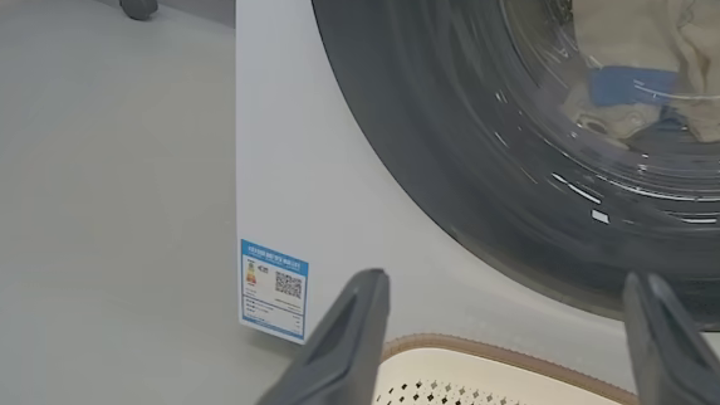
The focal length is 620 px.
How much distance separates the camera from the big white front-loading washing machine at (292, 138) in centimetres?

50.1 cm

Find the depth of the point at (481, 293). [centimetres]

50.9 cm

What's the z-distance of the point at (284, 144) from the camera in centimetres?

50.7 cm

